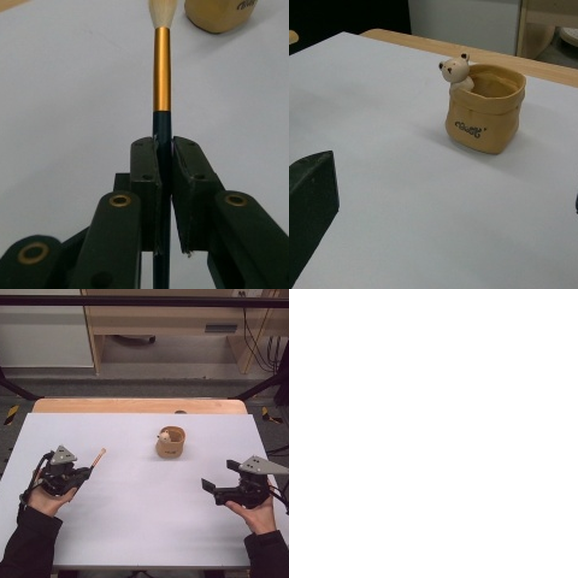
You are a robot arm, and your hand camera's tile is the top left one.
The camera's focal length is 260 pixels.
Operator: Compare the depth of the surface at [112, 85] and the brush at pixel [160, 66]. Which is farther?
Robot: the surface at [112, 85]
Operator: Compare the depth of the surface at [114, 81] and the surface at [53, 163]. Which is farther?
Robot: the surface at [114, 81]
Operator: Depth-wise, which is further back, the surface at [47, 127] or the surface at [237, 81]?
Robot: the surface at [237, 81]
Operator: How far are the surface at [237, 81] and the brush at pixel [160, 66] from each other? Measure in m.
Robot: 0.197 meters
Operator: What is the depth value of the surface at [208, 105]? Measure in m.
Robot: 0.248 meters
